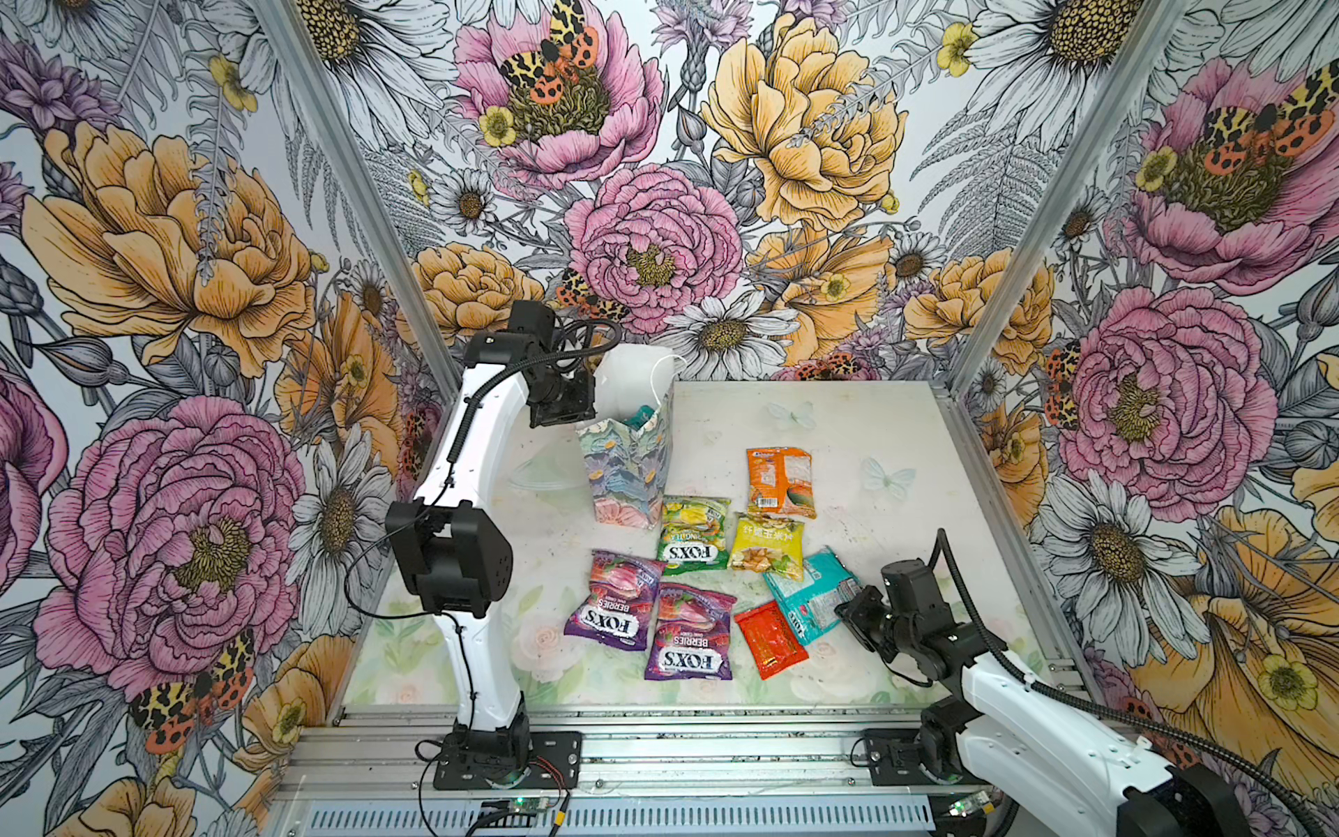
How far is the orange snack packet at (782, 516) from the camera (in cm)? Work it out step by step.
True span ≈ 12.2 cm
Opposite edges: (750, 514), (814, 519)
Apparent span = √((814 − 750)² + (519 − 514)²) = 64 px
Focal length ≈ 530 px
Depth = focal length × true span / apparent span = 530 × 12.2 / 64 = 101.0 cm
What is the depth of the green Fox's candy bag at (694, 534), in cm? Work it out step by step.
True span ≈ 12.6 cm
Opposite edges: (659, 532), (728, 537)
Apparent span = √((728 − 659)² + (537 − 532)²) = 69 px
Depth = focal length × true span / apparent span = 530 × 12.6 / 69 = 96.8 cm
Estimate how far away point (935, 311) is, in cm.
113.4
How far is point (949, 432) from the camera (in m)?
1.15
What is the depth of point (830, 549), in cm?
96.2
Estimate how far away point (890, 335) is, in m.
1.18
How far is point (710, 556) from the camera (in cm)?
93.7
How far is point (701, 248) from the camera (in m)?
1.01
